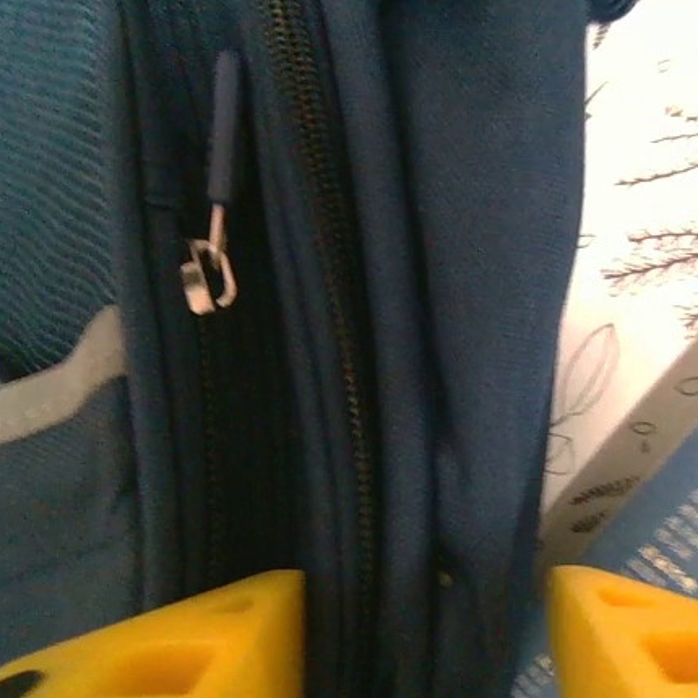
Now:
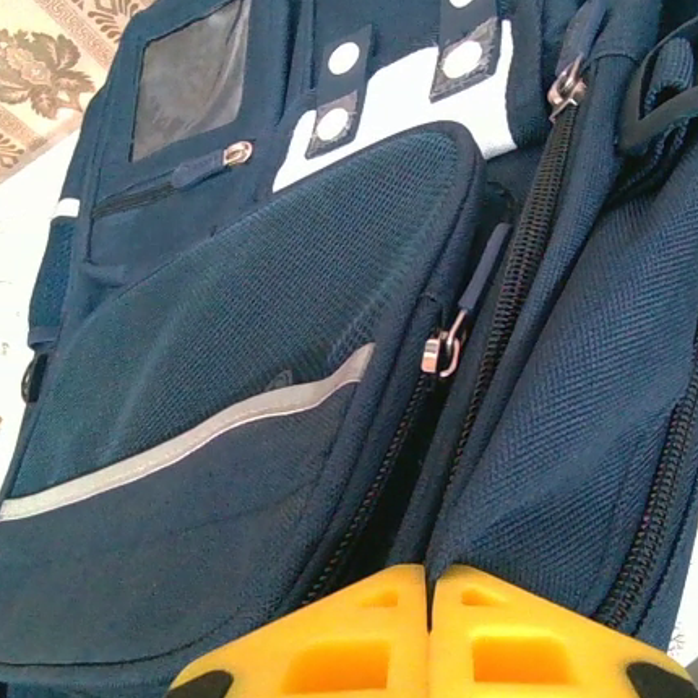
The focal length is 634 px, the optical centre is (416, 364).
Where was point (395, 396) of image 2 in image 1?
moved
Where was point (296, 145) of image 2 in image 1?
out of view
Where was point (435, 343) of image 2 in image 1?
moved
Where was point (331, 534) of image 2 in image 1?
moved
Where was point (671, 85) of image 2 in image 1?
out of view
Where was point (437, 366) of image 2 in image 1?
moved
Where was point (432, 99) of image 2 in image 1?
out of view
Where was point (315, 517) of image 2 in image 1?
moved
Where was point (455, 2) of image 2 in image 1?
out of view
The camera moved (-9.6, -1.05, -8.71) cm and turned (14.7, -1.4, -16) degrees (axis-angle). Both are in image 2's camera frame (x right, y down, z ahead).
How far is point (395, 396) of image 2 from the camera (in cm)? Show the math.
Same point in image 1: it moved, so can't triangulate
Depth by eye ≈ 13.1 cm
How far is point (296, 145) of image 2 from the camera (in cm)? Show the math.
Same point in image 1: out of view, so can't triangulate
Depth by eye ≈ 25.7 cm
